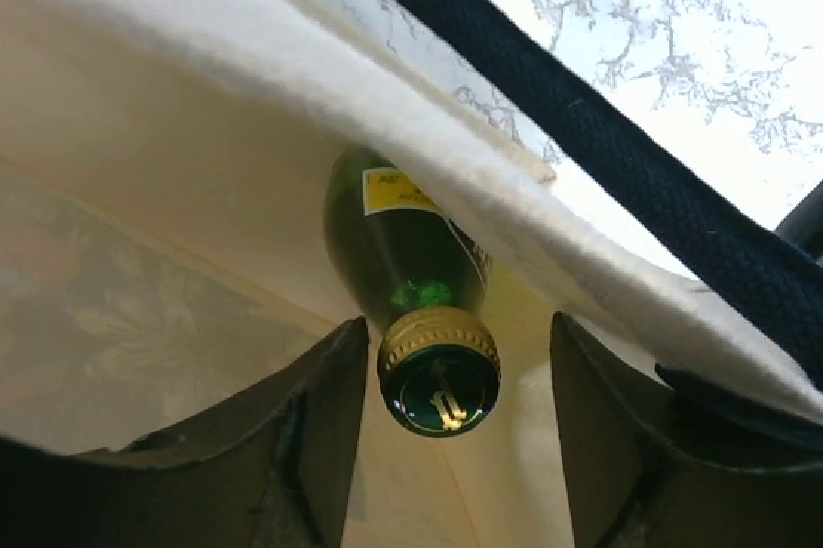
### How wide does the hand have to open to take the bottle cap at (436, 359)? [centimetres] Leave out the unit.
2.7

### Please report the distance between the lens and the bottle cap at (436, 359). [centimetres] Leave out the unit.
12.8

